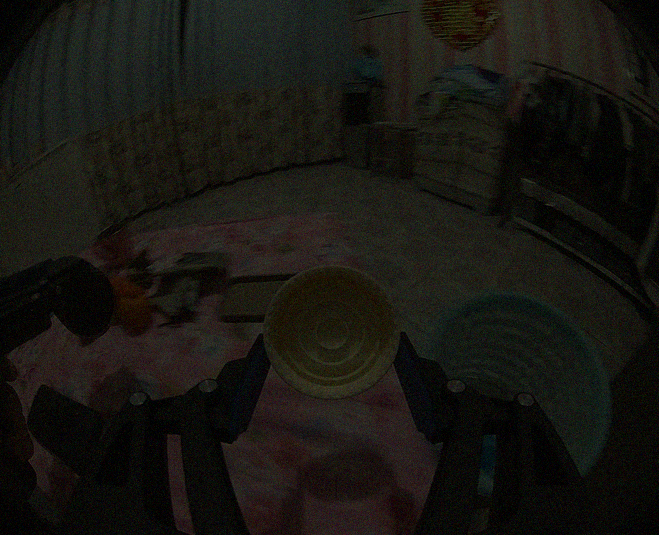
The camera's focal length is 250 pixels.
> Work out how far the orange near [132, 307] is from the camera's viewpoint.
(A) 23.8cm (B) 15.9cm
A
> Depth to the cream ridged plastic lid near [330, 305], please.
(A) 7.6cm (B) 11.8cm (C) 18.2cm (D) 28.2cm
B
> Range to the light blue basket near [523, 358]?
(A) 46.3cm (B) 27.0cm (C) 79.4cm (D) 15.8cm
B
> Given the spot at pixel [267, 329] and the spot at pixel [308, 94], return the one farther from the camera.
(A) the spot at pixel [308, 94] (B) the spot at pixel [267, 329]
A
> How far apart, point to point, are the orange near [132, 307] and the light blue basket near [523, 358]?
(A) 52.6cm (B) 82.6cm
A
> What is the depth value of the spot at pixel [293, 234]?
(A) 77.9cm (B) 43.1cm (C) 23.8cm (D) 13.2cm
B
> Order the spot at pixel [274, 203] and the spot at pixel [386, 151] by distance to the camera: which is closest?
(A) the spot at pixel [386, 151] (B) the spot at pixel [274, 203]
B
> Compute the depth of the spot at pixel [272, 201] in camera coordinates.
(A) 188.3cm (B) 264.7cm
A
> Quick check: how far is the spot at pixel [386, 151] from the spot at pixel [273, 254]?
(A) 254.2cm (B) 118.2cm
A
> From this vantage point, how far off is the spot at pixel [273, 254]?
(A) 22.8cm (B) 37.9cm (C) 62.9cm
B
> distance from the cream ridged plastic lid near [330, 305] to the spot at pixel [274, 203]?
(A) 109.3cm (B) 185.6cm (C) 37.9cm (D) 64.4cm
B
